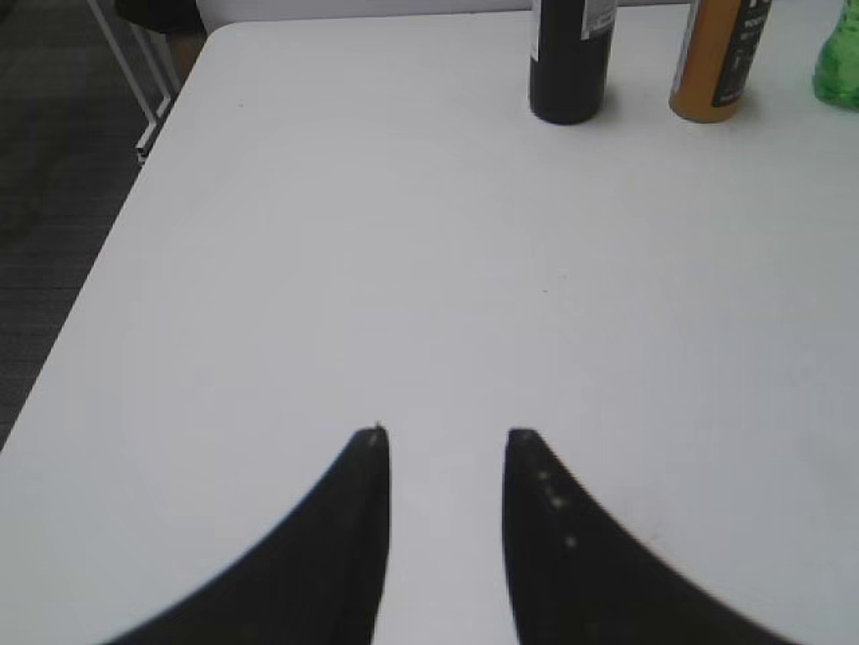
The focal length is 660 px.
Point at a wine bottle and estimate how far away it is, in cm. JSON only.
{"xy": [573, 62], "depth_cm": 48.4}
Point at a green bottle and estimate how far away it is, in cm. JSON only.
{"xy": [840, 67], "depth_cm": 49.8}
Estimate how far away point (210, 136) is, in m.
0.55
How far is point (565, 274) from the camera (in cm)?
42.3
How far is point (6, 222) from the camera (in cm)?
158.3
